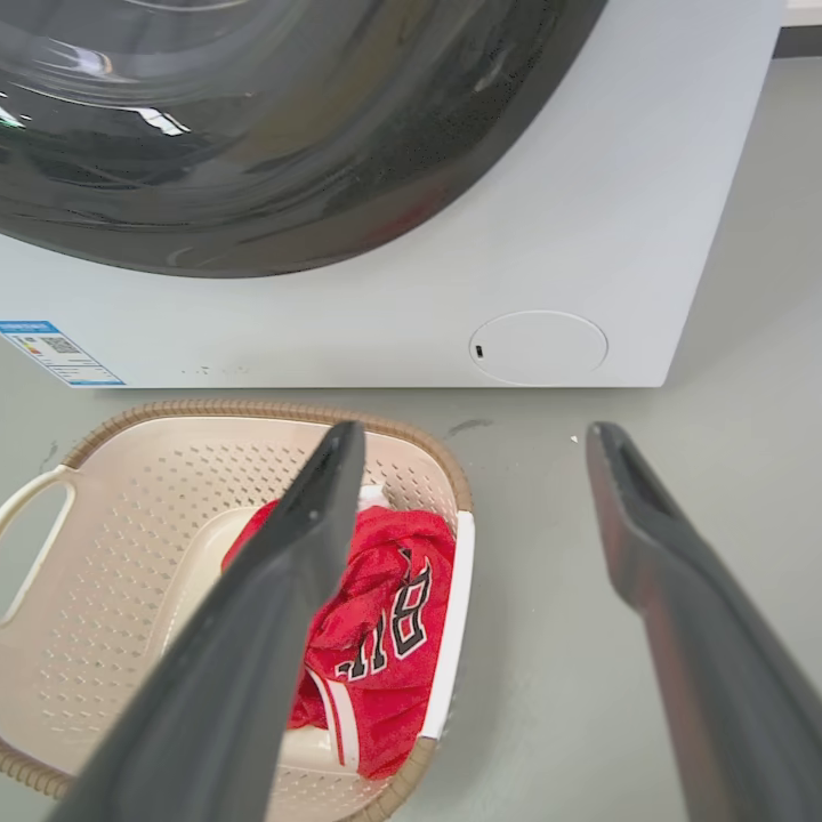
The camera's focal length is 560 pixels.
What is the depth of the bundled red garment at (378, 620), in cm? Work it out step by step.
Actual size: about 17.2 cm
Edge pixels: (347, 765), (402, 512)
Size in pixels = sqrt((402 - 347)^2 + (765 - 512)^2) = 259 px
Depth = focal length * actual size / size in pixels = 560 * 17.2 / 259 = 37.2 cm
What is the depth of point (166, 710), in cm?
6.0
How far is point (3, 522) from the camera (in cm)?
35.9
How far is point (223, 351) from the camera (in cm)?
51.4
